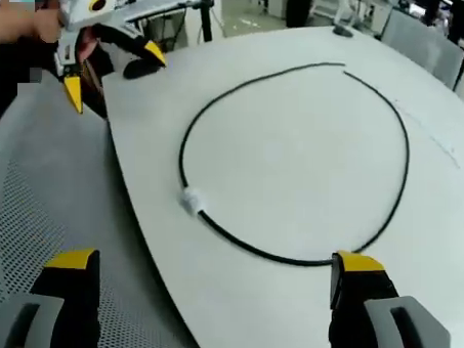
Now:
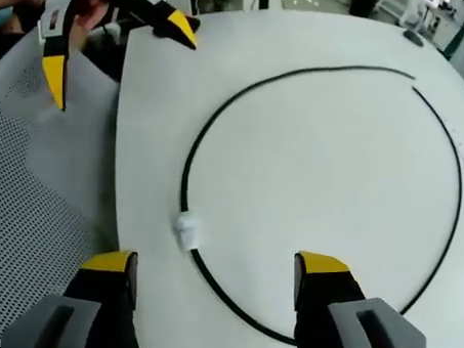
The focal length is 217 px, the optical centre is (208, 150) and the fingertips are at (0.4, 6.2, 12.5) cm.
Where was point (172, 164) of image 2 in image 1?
[169, 158]
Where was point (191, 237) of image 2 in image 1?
[196, 202]
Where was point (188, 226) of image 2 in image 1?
[192, 196]
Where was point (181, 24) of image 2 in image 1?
[154, 50]
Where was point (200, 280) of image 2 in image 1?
[210, 232]
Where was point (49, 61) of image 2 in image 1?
[70, 81]
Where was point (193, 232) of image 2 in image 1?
[197, 199]
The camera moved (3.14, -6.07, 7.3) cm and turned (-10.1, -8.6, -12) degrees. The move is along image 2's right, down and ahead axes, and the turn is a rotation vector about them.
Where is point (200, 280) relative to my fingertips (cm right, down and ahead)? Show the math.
Same point in image 1: (210, 232)
Lens distortion: too large to triangulate
Depth ≈ 16.1 cm
Right of the camera ≈ -0.7 cm
Down from the camera ≈ 11.2 cm
From the fingertips = (right, down, depth) - fingertips = (-0.7, 11.2, 16.1) - (0.4, 6.2, 12.5) = (-1.1, 5.0, 3.6) cm
Is that point where the fingertips would close? no
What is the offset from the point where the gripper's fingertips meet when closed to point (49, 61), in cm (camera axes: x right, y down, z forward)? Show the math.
Same point in image 1: (70, 81)
Lens distortion: too large to triangulate
Depth ≈ 13.4 cm
Right of the camera ≈ -13.3 cm
Down from the camera ≈ -7.4 cm
From the fingertips = (right, down, depth) - fingertips = (-13.3, -7.4, 13.4) - (0.4, 6.2, 12.5) = (-13.7, -13.6, 0.9) cm
Is that point where the fingertips would close? no
